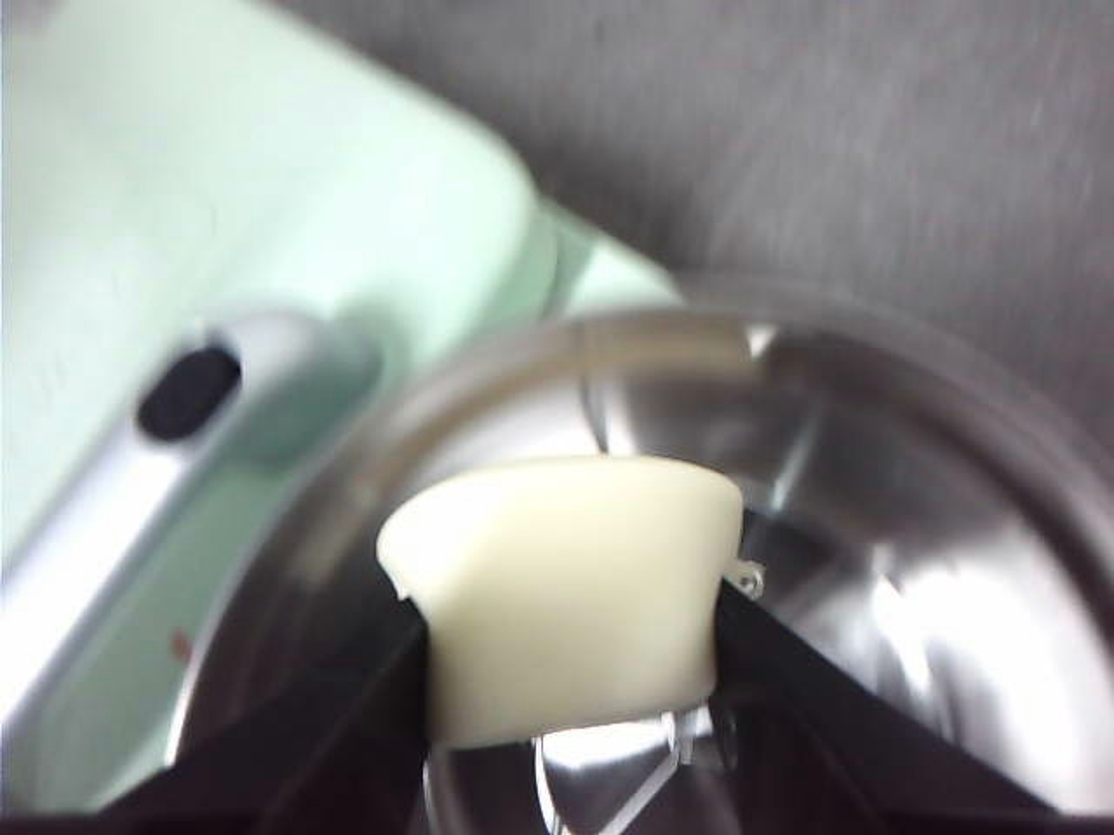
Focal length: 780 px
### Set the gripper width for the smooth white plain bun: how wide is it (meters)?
0.045 metres

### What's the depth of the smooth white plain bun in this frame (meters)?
0.102 metres

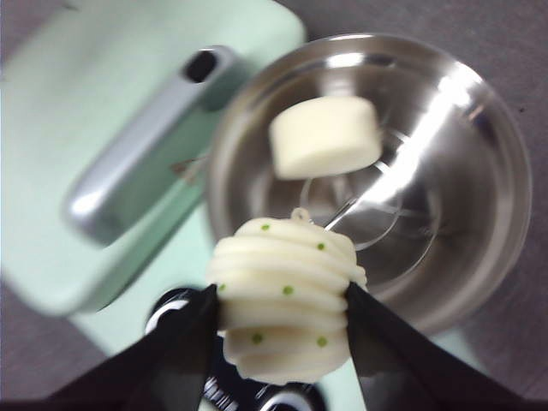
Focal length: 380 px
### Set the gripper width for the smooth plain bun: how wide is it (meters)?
0.045 metres

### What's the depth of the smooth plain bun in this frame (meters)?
0.209 metres

